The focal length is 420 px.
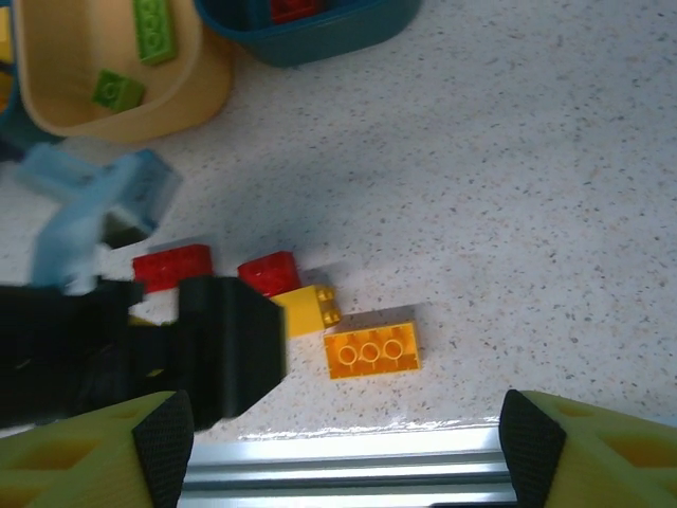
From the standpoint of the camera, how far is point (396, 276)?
0.300m

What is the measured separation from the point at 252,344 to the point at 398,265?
0.480 feet

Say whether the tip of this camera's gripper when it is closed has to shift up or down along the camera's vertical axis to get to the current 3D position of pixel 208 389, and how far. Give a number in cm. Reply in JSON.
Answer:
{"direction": "down", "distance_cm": 1.9}

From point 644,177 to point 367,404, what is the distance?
23.8 cm

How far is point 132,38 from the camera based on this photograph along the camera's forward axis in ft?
1.220

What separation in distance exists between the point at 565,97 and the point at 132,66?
358 millimetres

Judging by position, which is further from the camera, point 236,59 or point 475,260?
point 236,59

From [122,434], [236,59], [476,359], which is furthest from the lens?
[236,59]

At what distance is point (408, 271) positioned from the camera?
29.8 centimetres

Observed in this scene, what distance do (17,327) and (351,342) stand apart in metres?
0.190

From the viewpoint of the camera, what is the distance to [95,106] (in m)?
0.375

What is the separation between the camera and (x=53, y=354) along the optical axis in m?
0.151

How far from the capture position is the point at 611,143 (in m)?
0.265

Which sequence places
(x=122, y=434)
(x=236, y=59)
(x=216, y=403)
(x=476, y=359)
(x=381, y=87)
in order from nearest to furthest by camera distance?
(x=122, y=434) → (x=216, y=403) → (x=476, y=359) → (x=381, y=87) → (x=236, y=59)

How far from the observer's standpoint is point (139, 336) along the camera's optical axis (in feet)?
0.525

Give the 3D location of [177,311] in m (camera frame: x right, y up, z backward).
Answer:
(-0.070, -0.023, -0.178)

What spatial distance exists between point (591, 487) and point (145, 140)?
0.398 meters

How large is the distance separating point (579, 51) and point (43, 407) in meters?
0.352

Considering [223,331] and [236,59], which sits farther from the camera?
[236,59]

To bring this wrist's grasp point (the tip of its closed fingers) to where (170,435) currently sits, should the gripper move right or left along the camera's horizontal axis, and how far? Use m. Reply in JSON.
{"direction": "left", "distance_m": 0.035}

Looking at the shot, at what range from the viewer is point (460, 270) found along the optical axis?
0.288 meters

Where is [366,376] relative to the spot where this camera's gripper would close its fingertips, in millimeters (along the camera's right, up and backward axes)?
(18, -52, -210)

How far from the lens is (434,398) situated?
28.9cm

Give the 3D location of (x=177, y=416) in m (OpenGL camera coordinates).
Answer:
(-0.034, -0.033, -0.086)

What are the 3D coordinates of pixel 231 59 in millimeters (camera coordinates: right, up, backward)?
(-89, 162, -335)

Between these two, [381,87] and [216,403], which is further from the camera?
[381,87]

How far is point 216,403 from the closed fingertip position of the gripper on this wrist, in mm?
95
